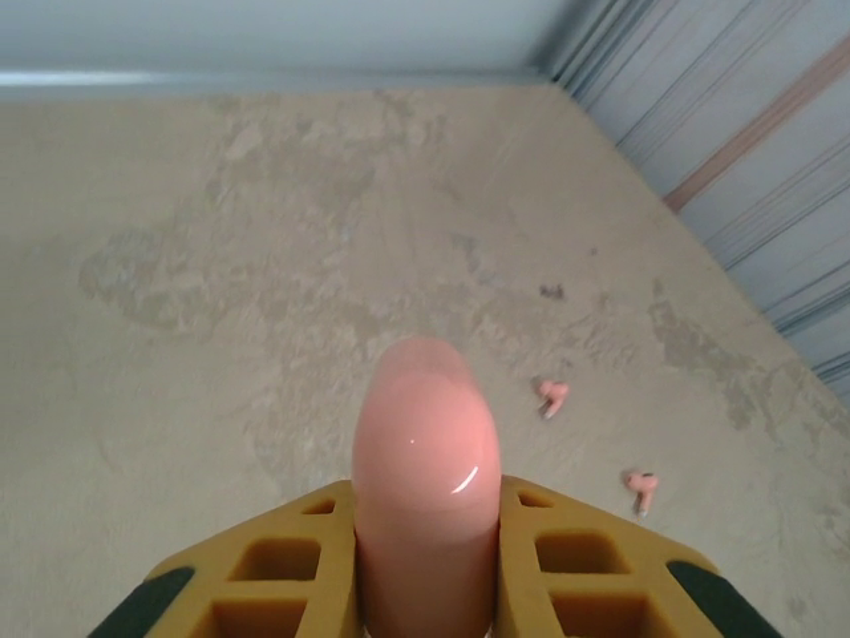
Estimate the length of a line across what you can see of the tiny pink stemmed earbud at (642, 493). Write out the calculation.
Actual span ≈ 3.1 cm
Edge pixels: (642, 473), (642, 517)
Span in the image = 517 - 473 = 44 px
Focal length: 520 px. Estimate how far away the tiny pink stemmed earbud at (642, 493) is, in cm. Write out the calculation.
Depth = focal length · actual span / span in the image = 520 · 3.1 / 44 = 36.6 cm
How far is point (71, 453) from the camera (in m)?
0.24
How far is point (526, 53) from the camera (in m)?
0.81
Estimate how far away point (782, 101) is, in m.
0.62
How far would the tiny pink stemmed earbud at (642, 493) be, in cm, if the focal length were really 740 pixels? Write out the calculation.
Depth = focal length · actual span / span in the image = 740 · 3.1 / 44 = 52.1 cm
